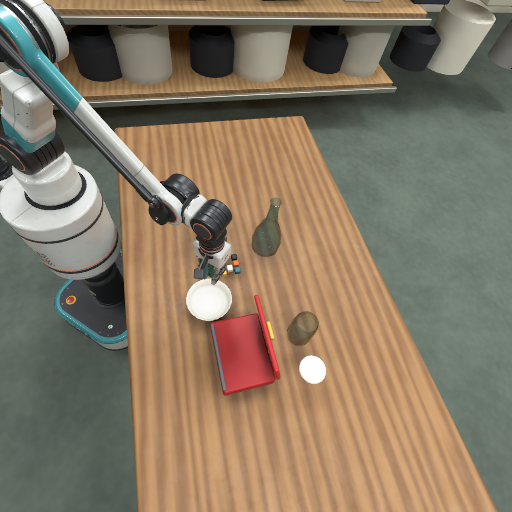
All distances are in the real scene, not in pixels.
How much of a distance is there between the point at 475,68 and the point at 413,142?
6.123 feet

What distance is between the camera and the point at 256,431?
0.93 m

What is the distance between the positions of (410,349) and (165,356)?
82.0cm

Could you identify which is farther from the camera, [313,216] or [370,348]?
[313,216]

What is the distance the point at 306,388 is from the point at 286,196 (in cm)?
78.1

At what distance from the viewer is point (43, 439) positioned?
150.0 cm

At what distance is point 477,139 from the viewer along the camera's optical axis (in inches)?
122.01

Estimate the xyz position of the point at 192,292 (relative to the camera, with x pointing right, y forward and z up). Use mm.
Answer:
(-216, 1094, -124)

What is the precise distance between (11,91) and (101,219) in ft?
1.66

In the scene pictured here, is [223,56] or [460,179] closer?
[223,56]

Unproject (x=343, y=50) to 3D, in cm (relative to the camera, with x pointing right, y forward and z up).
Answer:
(67.8, 249.3, 159.2)

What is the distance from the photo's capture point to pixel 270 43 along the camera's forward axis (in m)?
2.22

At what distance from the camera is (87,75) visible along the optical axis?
2.21 m

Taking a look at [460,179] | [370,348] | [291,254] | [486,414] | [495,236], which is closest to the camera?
[370,348]

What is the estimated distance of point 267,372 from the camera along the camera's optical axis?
3.168ft

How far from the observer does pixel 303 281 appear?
1.20 m

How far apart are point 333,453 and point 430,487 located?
0.28 meters

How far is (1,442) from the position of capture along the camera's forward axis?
1.48 metres

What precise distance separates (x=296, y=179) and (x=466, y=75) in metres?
3.62

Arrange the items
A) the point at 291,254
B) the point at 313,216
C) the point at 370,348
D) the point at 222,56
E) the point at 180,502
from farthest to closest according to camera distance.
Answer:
1. the point at 222,56
2. the point at 313,216
3. the point at 291,254
4. the point at 370,348
5. the point at 180,502

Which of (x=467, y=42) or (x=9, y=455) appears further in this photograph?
(x=467, y=42)

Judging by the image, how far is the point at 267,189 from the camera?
1409 millimetres

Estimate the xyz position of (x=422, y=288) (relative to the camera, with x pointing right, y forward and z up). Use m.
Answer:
(1.118, 2.162, -0.218)
